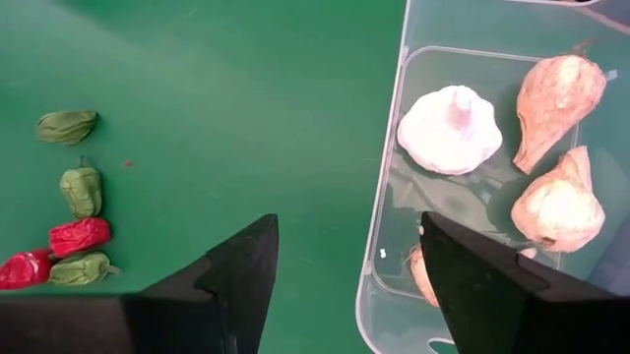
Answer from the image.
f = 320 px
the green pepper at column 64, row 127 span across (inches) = 1
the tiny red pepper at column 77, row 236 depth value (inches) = 9
